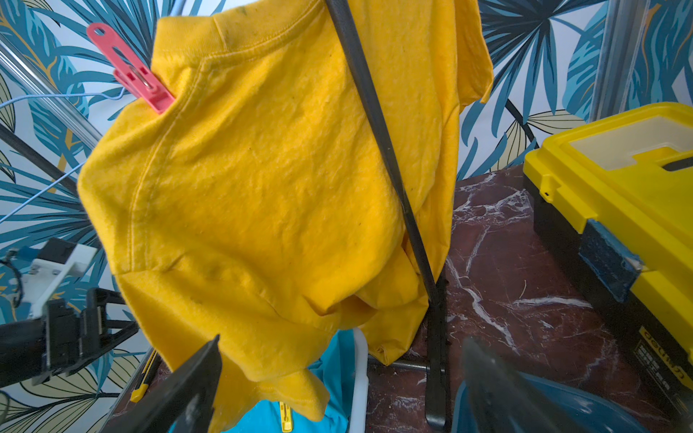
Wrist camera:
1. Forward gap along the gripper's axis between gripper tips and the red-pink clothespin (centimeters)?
Estimated 9.0 cm.
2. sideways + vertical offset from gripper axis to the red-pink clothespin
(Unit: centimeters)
Shift it 11.6 cm to the left and 9.1 cm up.
